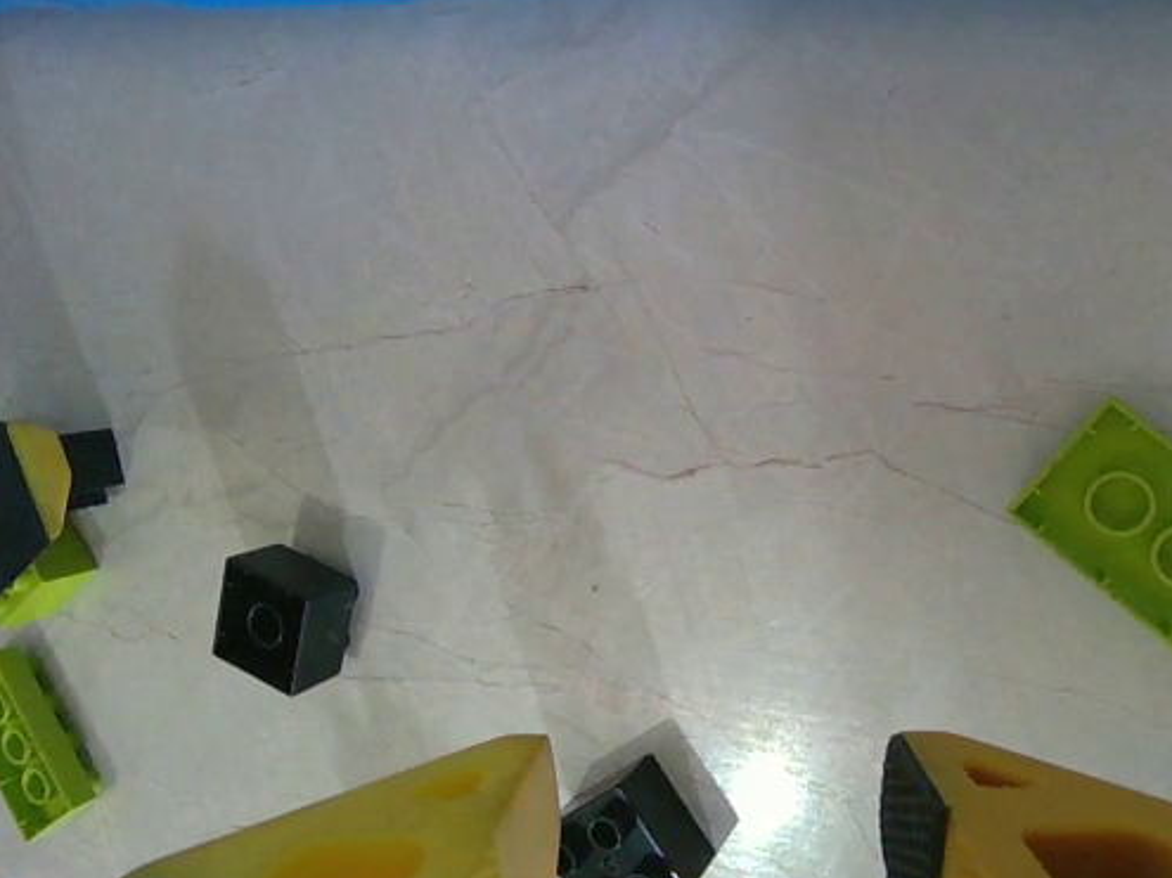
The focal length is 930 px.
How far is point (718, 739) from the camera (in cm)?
23.8
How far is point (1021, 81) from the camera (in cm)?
19.4
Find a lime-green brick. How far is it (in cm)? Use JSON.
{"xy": [62, 571], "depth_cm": 30.7}
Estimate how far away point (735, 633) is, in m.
0.232
